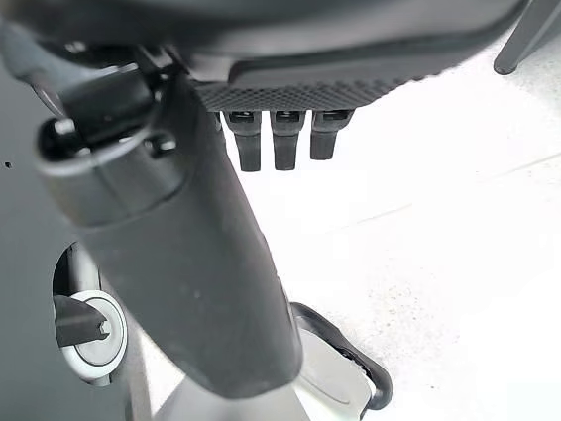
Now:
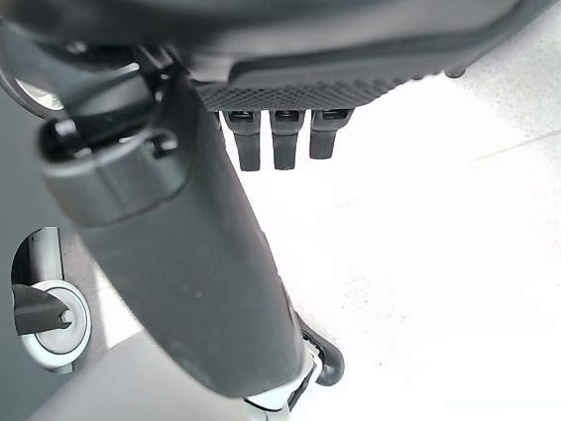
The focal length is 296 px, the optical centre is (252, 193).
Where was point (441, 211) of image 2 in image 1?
[498, 220]
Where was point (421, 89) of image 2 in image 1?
[470, 88]
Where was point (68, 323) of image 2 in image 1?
[106, 334]
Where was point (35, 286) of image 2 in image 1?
[74, 297]
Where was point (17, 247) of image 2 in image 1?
[58, 258]
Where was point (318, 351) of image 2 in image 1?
[365, 372]
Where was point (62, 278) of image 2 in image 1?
[100, 289]
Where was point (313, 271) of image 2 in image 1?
[355, 285]
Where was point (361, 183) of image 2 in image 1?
[406, 190]
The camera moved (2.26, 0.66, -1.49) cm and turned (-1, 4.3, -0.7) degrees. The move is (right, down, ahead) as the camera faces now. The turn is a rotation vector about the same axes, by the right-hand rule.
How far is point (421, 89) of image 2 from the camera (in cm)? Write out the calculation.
Same point in image 1: (470, 88)
Lens distortion: small
Without the rotation = (470, 88) rotated by (1, -4.3, 0.7) degrees = (440, 90)
Parallax in x = 440 − 421 = 19 px
Pixels from centre = 440 − 252 = 188 px
Depth = (focal length × move right − pixels from centre × move ahead) / parallax = (296 × 2.26 − 188 × (-1.49)) / 19 = (668.96 − (-280.12)) / 19 = 949.08 / 19 = 50.0 cm
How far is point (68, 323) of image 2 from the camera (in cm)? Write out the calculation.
Same point in image 1: (106, 334)
Lens distortion: small
Without the rotation = (106, 334) rotated by (1, -4.3, 0.7) degrees = (77, 331)
Parallax in x = 77 − 68 = 9 px, too small to triangulate
Estimated depth ≈ 48.1 cm
